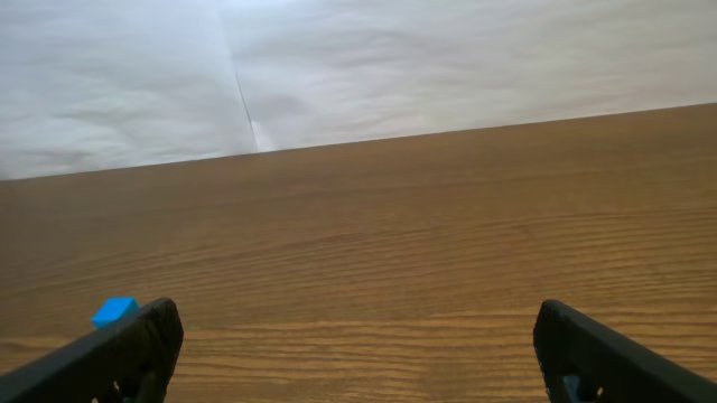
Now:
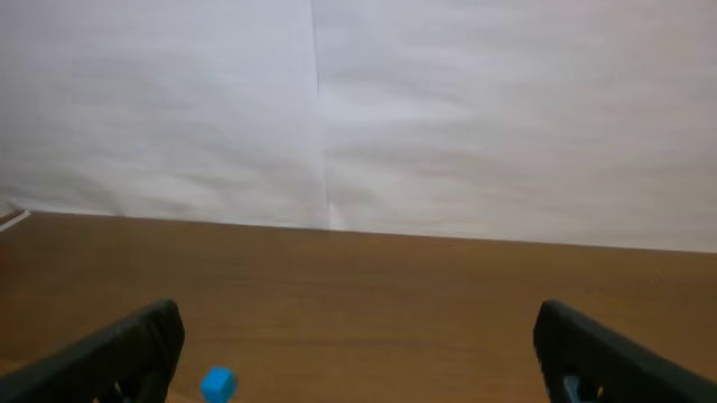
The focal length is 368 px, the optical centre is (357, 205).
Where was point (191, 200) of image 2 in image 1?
[88, 145]
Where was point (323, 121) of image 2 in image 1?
[221, 14]
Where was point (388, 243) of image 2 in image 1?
[323, 153]
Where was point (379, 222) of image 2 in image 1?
[310, 133]
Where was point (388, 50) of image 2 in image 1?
out of view
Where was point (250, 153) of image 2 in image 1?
[144, 72]
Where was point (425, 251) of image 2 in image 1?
[363, 154]
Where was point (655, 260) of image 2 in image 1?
[601, 124]
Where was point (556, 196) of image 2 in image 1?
[495, 69]
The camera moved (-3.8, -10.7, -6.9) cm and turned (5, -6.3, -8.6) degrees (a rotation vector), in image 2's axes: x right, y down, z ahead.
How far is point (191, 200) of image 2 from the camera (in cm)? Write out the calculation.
Match in image 1: (88, 145)
Lens distortion: small
Without the rotation = (88, 145) rotated by (-5, 6.3, 8.6) degrees = (157, 147)
Disparity in y = 147 - 200 = -53 px
Pixels from centre = 147 - 205 = -58 px
Depth = (focal length * move down - pixels from centre * move ahead) / disparity = (368 * (-10.7) - (-58) * (-6.9)) / (-53) = (-3937.6 - 400.2) / (-53) = -4337.8 / (-53) = 81.8 cm
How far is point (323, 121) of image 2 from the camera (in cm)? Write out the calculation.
Match in image 1: (221, 14)
Lens distortion: small
Without the rotation = (221, 14) rotated by (-5, 6.3, 8.6) degrees = (295, 44)
Disparity in y = 44 - 121 = -77 px
Pixels from centre = 44 - 205 = -161 px
Depth = (focal length * move down - pixels from centre * move ahead) / disparity = (368 * (-10.7) - (-161) * (-6.9)) / (-77) = (-3937.6 - 1110.9) / (-77) = -5048.5 / (-77) = 65.6 cm
